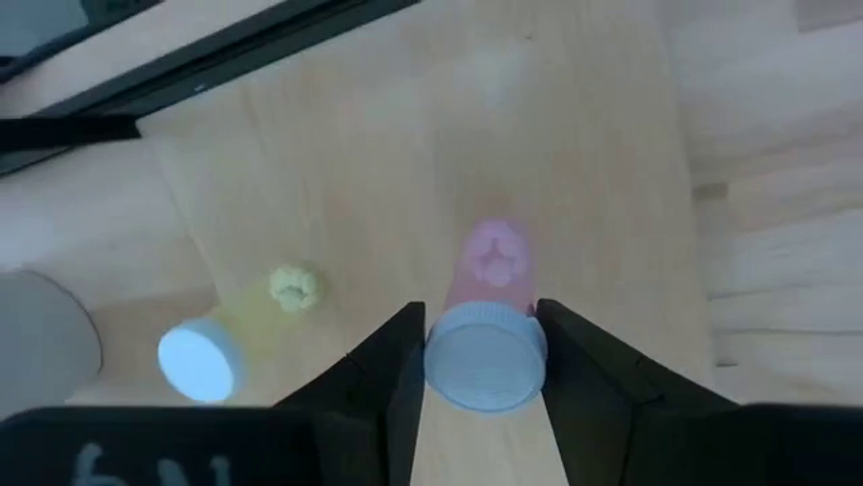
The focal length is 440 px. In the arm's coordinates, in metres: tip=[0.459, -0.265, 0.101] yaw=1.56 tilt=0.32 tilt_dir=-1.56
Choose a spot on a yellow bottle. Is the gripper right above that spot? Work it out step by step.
Yellow bottle: pixel (216, 347)
Where the gripper would land: (480, 317)
Gap right in the image ≈ -0.076 m
Gap up in the image ≈ -0.018 m
Image right, in the arm's axes = (cos(yaw), sin(yaw)) = (cos(1.56), sin(1.56)) = (0.011, 1.000)
Image up, in the arm's axes = (-sin(yaw), cos(yaw)) = (-1.000, 0.011)
Move = gap right × image right + gap up × image up = -0.076 × (0.011, 1.000) + (-0.018) × (-1.000, 0.011) = (0.017, -0.076) m
Target = tip + move = (0.459, -0.265) + (0.017, -0.076) = (0.476, -0.341) m
Length of the move = √(0.017² + (-0.076)²) = 0.078 m
Lined up (within 0.02 m)? 0.078 ≥ 0.02, so no
